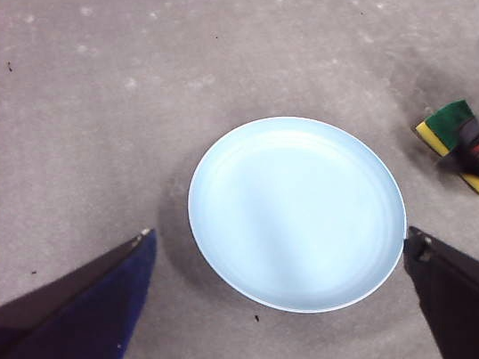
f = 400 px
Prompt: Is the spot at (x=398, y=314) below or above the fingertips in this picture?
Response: Below.

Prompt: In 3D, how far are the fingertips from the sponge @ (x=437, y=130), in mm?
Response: 362 millimeters.

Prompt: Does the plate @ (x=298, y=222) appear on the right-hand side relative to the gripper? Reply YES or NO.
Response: YES.

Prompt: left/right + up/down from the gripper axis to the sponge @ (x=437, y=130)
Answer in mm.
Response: 172 millimeters right / 54 millimeters down.

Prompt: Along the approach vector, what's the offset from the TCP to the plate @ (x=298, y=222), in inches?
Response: 8.7 inches.

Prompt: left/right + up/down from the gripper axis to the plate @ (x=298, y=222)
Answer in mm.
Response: 17 millimeters right / 117 millimeters down.

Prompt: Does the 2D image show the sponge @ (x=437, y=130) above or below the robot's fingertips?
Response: Above.

